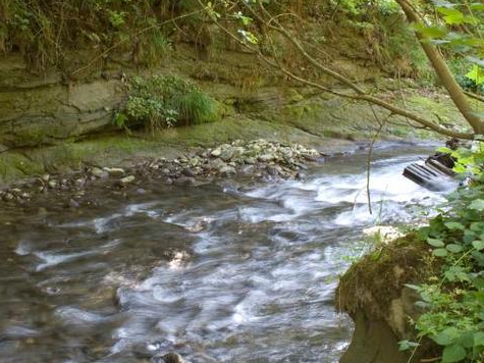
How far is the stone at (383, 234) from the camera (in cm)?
367.4
